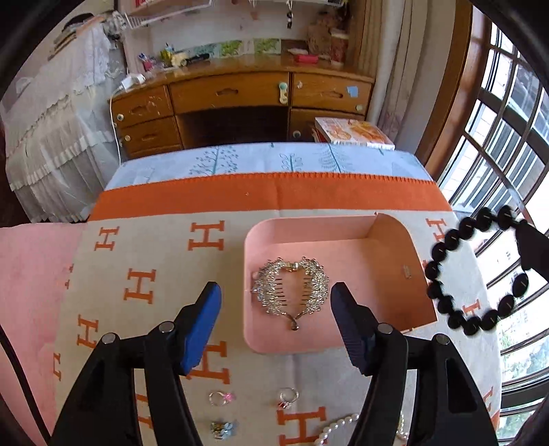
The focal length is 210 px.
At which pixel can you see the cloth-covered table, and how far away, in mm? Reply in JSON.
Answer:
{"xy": [275, 192], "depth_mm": 296}

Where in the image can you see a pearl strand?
[337, 425]

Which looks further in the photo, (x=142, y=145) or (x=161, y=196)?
(x=142, y=145)

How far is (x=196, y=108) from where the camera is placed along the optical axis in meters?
0.733

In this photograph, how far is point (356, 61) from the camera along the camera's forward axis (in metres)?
0.706

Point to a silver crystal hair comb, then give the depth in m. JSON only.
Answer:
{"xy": [290, 286], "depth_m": 0.205}

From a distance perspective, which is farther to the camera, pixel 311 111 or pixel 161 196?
pixel 311 111

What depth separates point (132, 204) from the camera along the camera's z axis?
288 millimetres

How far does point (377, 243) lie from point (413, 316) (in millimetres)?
102

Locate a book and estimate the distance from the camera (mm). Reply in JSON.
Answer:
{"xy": [353, 132], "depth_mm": 605}

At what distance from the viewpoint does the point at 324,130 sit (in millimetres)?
601

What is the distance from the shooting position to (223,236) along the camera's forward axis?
253 millimetres

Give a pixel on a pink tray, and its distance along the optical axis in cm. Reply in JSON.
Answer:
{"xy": [388, 247], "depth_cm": 22.6}

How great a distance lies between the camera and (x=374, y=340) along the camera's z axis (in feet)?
0.228

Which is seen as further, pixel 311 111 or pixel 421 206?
pixel 311 111

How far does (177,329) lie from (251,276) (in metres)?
0.136

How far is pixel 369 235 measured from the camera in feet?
0.794

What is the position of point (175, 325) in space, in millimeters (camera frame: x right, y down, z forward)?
(-41, 39, 76)

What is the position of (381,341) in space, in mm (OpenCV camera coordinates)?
(43, 43, 68)

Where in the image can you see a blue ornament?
[223,429]

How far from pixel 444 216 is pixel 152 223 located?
46.9cm

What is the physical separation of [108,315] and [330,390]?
26.4cm

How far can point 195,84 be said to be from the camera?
0.642 m
